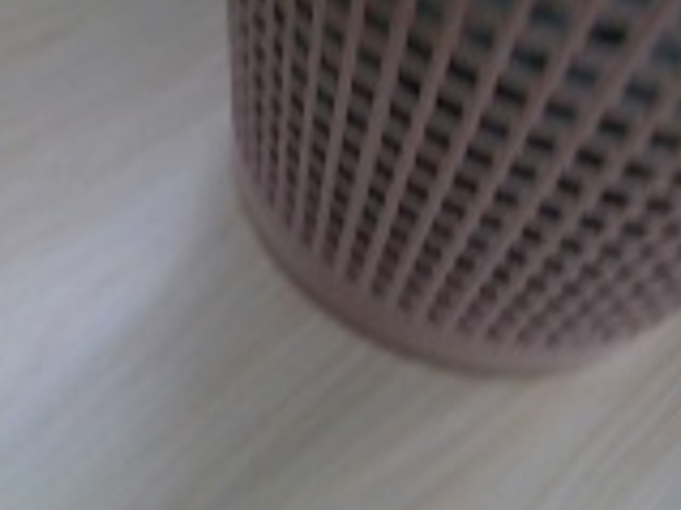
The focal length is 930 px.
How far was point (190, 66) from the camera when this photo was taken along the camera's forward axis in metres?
0.383

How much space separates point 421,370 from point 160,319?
9.2 cm

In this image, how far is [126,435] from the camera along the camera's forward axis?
0.968ft

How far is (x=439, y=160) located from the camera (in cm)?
22.9

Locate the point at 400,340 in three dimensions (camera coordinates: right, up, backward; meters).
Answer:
(0.019, -0.028, -0.316)

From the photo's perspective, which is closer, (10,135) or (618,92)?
(618,92)

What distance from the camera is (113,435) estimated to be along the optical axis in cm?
29.4

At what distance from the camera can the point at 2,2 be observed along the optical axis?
38.3 centimetres

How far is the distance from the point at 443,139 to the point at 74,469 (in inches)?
6.13

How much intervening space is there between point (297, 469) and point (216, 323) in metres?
0.057

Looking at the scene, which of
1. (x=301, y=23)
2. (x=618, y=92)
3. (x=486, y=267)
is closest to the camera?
(x=618, y=92)

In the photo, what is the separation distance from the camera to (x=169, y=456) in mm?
295

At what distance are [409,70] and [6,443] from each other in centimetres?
17.5

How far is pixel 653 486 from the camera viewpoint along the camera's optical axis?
324 millimetres

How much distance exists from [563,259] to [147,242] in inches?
5.94

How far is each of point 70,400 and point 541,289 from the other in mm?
151

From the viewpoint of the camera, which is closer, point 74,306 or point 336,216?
point 336,216

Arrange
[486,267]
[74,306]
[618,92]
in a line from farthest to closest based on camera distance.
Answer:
1. [74,306]
2. [486,267]
3. [618,92]

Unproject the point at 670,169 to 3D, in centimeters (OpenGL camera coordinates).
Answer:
(7.2, 1.9, -21.4)

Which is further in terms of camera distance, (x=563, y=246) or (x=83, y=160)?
(x=83, y=160)

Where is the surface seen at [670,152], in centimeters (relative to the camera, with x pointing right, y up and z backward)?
(7.0, 2.3, -20.9)

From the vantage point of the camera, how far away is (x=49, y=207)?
33.3 centimetres

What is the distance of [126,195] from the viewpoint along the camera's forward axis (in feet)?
1.124
